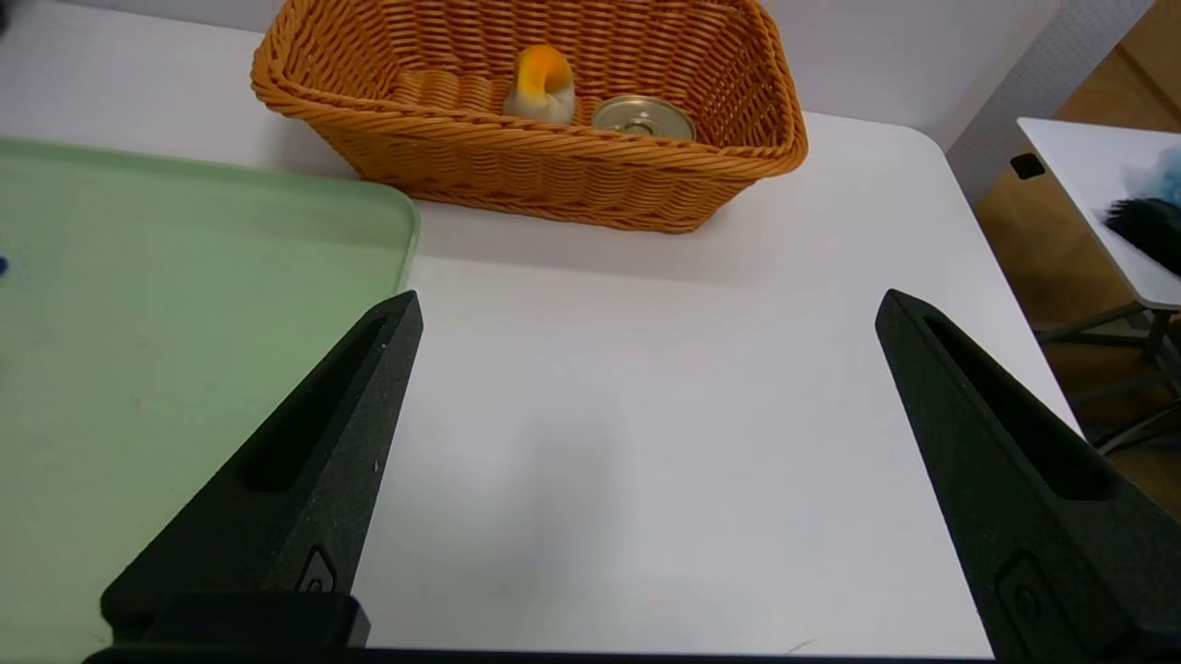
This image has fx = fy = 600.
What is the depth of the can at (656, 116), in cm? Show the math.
Physical size ≈ 6.2 cm
Edges: (596, 110), (691, 120)
Apparent size = √((691 − 596)² + (120 − 110)²) = 96 px
Distance = focal length × physical size / apparent size = 600 × 6.2 / 96 = 38.8 cm
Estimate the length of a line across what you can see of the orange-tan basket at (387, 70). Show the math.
Physical size ≈ 27.4 cm
Edges: (289, 116), (801, 116)
Apparent size = 801 − 289 = 512 px
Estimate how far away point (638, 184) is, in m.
0.343
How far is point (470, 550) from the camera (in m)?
0.260
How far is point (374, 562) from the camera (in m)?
0.251
